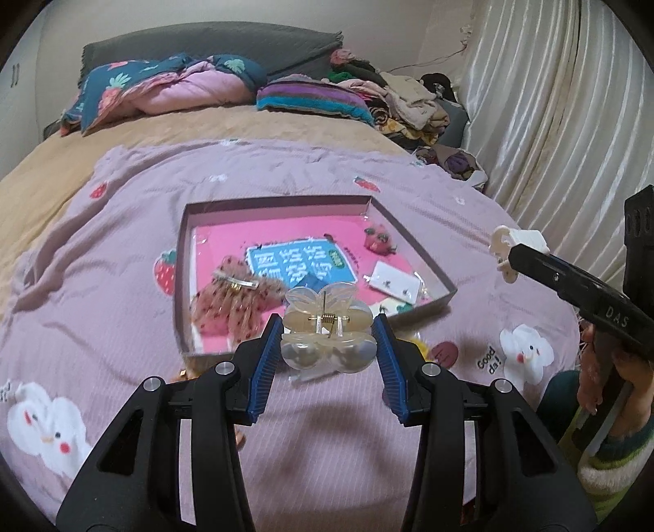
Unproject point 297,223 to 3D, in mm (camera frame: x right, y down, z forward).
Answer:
(-44, -57, 379)

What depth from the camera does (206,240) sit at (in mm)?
311

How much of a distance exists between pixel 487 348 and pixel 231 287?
0.318m

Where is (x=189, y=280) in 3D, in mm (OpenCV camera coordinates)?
(-156, 22, 255)

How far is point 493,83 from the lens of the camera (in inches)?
47.12

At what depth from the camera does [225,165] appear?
0.464 m

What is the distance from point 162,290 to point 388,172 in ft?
1.920

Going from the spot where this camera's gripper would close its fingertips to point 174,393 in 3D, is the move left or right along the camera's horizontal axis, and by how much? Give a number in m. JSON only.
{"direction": "left", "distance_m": 0.052}

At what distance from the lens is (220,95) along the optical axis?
958 mm

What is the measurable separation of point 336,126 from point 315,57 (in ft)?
3.961

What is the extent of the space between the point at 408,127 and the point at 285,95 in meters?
1.019

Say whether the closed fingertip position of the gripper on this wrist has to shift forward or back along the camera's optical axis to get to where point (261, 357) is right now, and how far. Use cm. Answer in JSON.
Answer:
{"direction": "back", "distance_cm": 4.4}

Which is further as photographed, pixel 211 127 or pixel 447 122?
pixel 447 122

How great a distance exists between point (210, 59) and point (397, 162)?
113.7 cm

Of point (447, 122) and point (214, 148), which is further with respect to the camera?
point (447, 122)

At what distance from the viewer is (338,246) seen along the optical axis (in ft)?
1.164

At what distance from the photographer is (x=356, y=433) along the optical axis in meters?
0.178

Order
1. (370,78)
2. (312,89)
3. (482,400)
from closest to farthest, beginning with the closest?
(482,400) < (312,89) < (370,78)

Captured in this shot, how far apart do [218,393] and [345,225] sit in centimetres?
35.7

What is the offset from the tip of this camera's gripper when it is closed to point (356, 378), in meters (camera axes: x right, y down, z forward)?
(0.028, 0.076, 0.088)

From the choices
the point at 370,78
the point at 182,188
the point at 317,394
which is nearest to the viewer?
the point at 317,394

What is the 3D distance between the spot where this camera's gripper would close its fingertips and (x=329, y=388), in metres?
0.110

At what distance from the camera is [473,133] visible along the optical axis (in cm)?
155.2

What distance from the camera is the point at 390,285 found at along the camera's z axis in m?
0.306

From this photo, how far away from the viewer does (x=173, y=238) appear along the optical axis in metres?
0.294

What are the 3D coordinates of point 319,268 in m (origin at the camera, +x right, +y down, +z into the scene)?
(-0.009, 0.010, 0.312)

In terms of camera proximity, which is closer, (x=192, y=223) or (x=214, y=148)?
(x=192, y=223)
